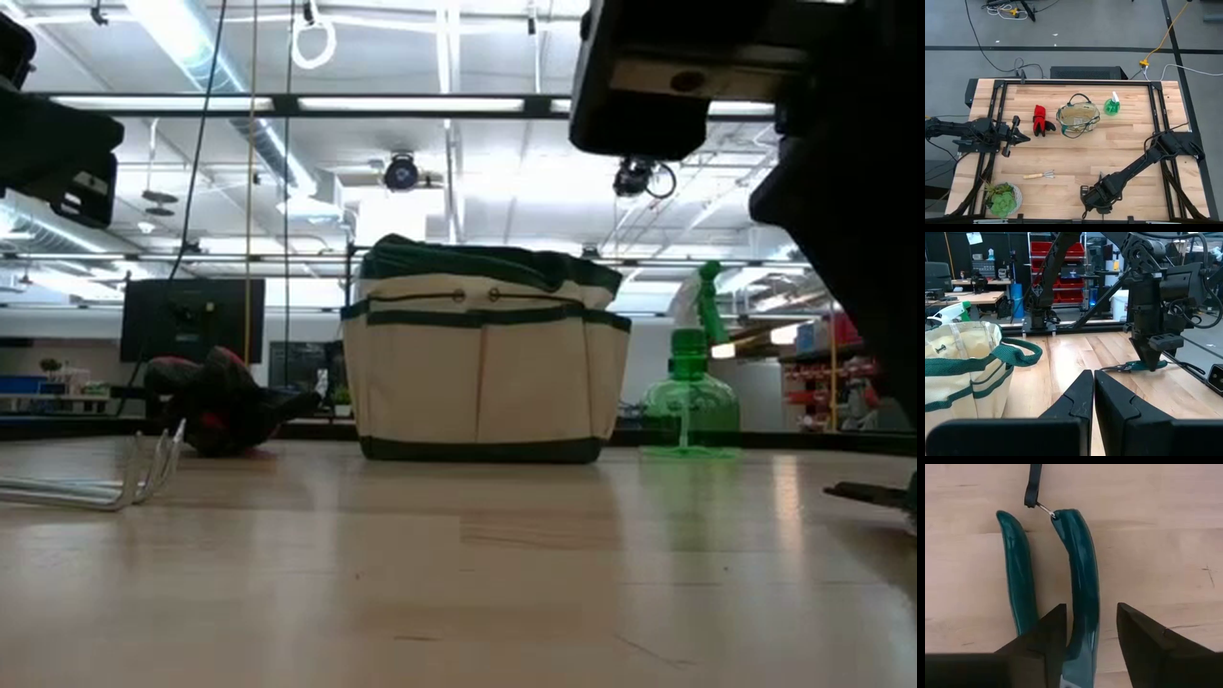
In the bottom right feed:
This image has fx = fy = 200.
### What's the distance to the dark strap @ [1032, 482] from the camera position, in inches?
4.0 in

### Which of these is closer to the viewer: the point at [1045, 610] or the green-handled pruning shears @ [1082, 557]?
The green-handled pruning shears @ [1082, 557]

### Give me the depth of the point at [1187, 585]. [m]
0.127 m

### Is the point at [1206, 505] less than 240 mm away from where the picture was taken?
Yes

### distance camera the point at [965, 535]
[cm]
10.7 cm

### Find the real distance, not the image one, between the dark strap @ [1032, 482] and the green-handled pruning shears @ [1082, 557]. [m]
0.046 m

